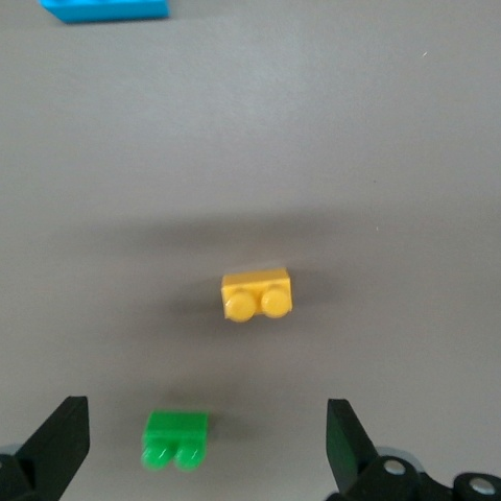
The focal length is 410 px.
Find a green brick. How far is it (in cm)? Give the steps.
Pixel: (176, 438)
Edges: (142, 439), (206, 441)
Apparent size = √((206 - 142)² + (441 - 439)²) = 64 px
Actual size ≈ 6.6 cm
Depth = focal length × actual size / apparent size = 410 × 6.6 / 64 = 42.3 cm
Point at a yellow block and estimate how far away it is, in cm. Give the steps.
Pixel: (258, 296)
Edges: (223, 299), (291, 291)
Apparent size = √((291 - 223)² + (299 - 291)²) = 68 px
Actual size ≈ 6.2 cm
Depth = focal length × actual size / apparent size = 410 × 6.2 / 68 = 37.4 cm
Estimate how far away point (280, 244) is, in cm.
39.8
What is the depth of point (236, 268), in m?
0.404
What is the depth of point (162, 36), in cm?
35.1
